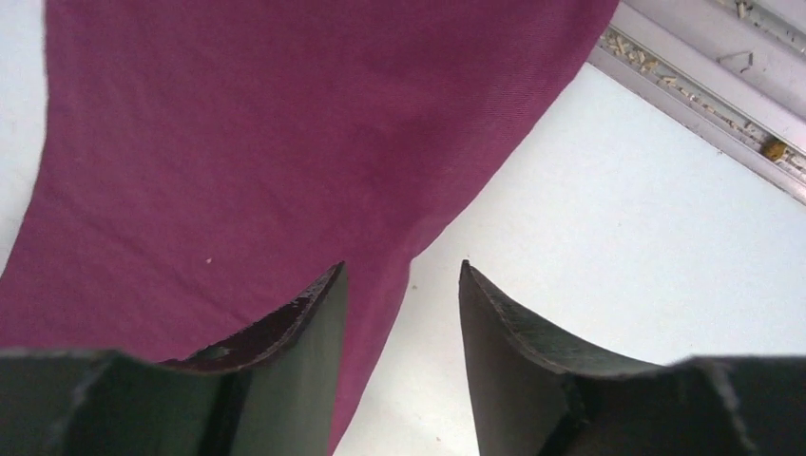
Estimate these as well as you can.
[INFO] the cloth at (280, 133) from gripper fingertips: 122 millimetres.
